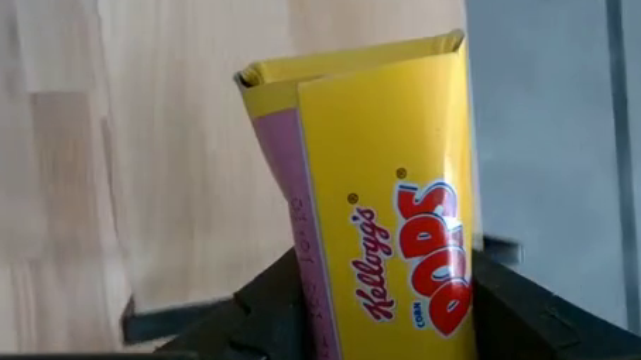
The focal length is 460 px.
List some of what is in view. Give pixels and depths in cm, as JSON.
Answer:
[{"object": "yellow cereal box", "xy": [376, 206], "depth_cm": 7.2}]

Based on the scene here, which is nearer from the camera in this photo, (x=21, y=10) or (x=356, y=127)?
(x=356, y=127)

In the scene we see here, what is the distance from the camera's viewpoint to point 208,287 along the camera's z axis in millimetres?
230

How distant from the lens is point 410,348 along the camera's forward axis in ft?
0.243

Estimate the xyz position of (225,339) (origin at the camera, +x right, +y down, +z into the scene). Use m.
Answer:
(-0.013, 0.021, 0.062)

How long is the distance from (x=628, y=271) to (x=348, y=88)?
196.5 centimetres

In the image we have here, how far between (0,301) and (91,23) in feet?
0.691

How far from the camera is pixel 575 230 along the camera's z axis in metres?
1.552

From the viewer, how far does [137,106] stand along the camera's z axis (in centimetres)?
21.8

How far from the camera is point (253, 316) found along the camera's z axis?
0.068 m

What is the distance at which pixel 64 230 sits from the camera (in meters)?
0.344

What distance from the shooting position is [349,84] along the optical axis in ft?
0.231

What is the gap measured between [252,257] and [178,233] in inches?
1.49

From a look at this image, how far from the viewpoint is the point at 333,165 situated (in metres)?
0.072

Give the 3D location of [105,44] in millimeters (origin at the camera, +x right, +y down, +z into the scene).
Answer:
(-99, -62, 214)

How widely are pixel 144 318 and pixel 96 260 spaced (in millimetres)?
171

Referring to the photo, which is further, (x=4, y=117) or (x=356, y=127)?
(x=4, y=117)

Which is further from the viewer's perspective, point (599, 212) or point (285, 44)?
point (599, 212)
